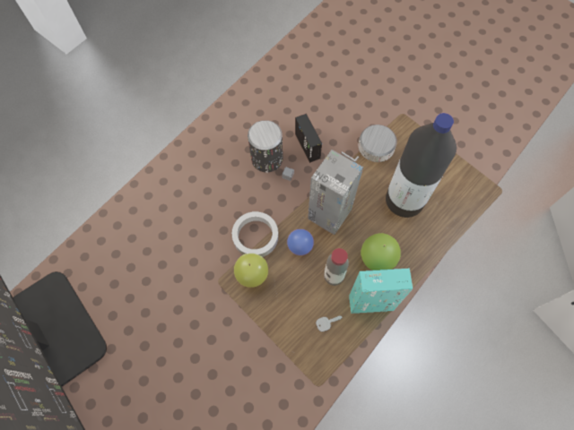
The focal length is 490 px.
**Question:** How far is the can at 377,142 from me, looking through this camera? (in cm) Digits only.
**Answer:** 112.3

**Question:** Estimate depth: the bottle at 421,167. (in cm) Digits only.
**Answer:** 88.6

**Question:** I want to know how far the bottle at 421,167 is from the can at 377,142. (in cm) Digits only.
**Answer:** 25.3

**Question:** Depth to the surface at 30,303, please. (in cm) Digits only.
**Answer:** 101.0

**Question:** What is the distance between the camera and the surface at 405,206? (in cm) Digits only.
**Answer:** 103.8

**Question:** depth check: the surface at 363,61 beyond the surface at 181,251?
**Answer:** Yes

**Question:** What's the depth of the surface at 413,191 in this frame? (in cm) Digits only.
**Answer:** 97.0

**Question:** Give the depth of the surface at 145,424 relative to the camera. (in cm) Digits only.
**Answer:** 92.7

